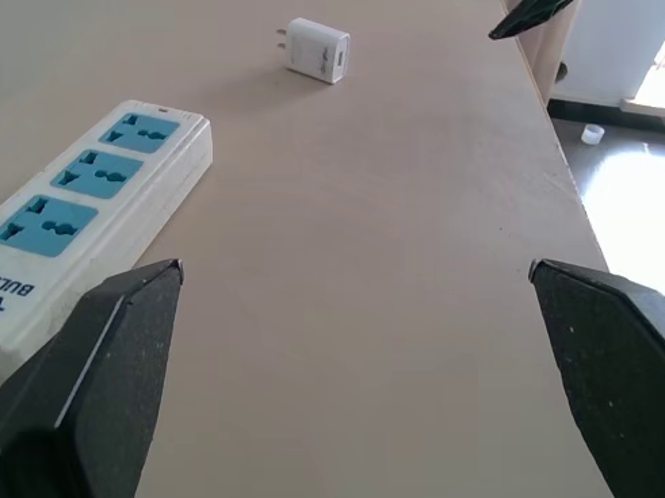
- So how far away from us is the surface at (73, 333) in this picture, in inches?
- 2.7 inches
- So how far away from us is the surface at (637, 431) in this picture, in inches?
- 2.9 inches
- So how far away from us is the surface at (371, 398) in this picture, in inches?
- 8.4 inches
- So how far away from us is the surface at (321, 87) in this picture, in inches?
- 15.8 inches
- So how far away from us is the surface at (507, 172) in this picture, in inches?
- 13.5 inches
